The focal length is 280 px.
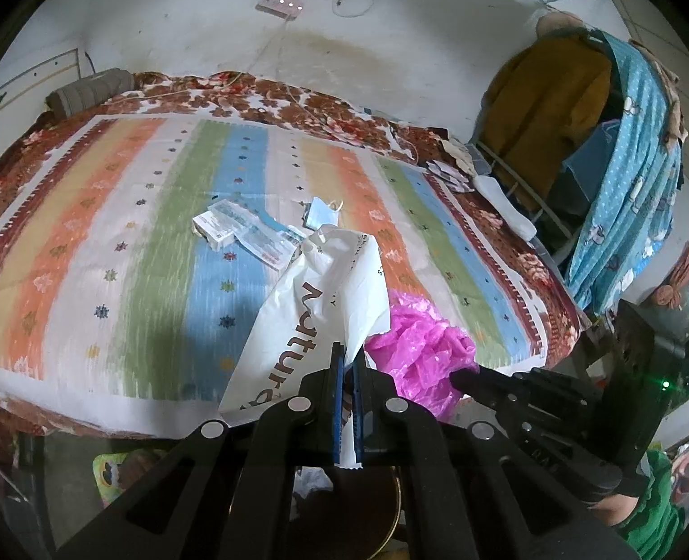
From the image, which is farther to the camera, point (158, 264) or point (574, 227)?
point (574, 227)

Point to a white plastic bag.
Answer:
(318, 311)

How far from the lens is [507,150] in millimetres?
1136

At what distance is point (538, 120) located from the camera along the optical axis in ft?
2.950

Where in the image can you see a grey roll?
(90, 91)

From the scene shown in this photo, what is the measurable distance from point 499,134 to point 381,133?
0.670 m

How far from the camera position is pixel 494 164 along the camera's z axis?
121.5cm

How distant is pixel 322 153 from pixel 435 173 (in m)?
0.531

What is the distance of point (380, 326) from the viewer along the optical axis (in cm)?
12.4

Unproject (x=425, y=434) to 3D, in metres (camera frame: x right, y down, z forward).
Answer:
(0.021, 0.040, 0.062)

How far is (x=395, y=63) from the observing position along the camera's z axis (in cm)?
97.5

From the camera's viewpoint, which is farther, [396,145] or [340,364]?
[396,145]

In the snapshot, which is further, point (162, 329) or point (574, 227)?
point (574, 227)

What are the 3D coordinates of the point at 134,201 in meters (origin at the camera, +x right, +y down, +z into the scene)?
(-0.397, -0.151, 0.396)

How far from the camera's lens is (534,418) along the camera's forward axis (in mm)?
123

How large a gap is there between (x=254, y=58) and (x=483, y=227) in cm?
117.6

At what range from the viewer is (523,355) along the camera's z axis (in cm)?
55.1

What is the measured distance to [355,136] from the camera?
3.304 ft

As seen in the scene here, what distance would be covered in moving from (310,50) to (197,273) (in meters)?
1.108
